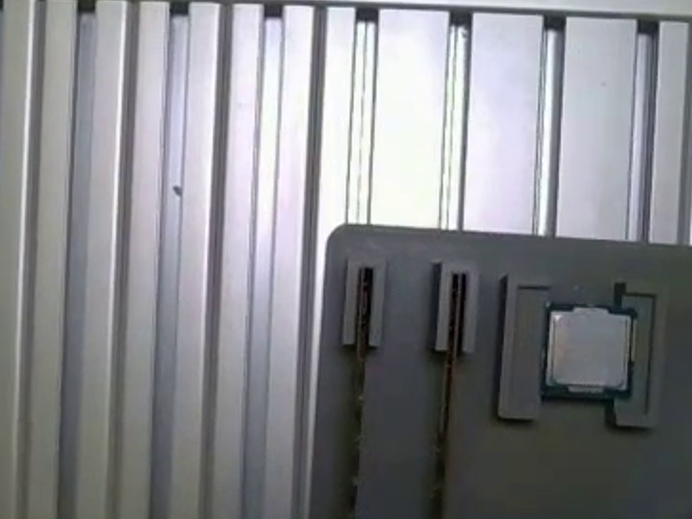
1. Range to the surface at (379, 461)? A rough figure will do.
~12 in
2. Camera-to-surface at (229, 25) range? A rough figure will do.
~13 in
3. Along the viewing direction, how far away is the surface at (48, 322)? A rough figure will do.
~12 in
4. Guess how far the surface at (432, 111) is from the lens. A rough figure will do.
~13 in
